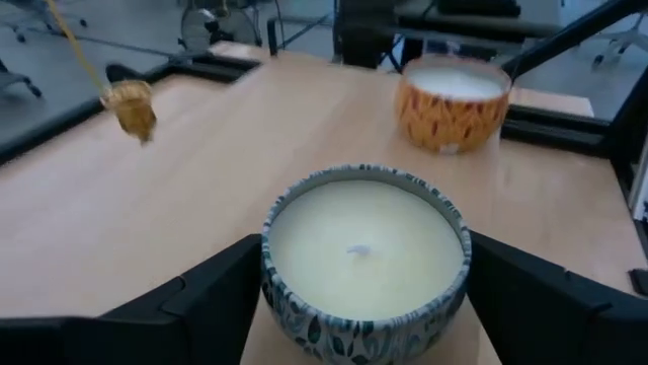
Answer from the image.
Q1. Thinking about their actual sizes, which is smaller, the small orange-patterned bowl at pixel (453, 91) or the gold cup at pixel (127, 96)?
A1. The gold cup.

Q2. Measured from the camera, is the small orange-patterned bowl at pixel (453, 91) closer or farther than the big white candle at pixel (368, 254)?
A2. Farther.

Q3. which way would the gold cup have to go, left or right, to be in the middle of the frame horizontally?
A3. Right.

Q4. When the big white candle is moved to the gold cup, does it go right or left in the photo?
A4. Left.

